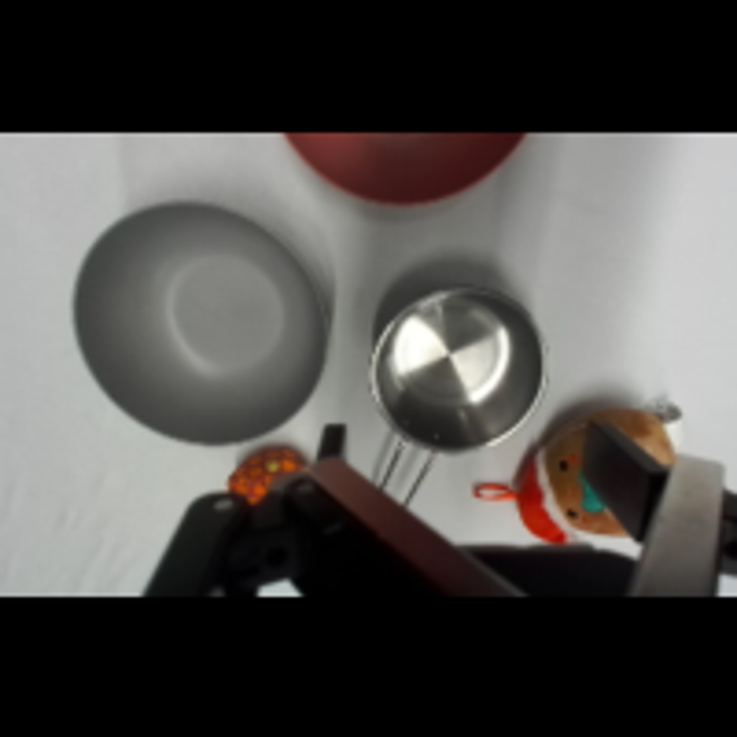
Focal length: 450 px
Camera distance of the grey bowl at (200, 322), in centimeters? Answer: 36.8
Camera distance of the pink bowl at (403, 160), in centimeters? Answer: 32.4
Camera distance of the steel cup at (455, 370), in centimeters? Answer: 37.9
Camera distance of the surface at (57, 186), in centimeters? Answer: 34.1
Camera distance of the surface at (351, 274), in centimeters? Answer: 35.9
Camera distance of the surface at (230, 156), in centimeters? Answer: 33.4
